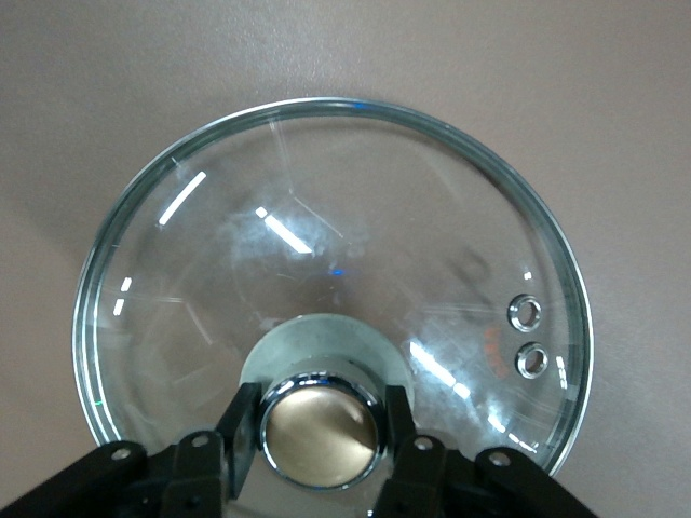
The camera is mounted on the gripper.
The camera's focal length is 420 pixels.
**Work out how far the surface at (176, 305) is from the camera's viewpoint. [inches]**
Looks like 8.8 inches.

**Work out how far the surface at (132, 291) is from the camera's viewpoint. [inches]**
Looks like 8.6 inches.

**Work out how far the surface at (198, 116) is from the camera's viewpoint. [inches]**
Looks like 7.8 inches.

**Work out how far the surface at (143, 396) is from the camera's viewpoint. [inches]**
Looks like 9.1 inches.

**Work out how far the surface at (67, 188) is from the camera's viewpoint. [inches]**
Looks like 8.2 inches.

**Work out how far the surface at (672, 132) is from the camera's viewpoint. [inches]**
Looks like 7.3 inches.

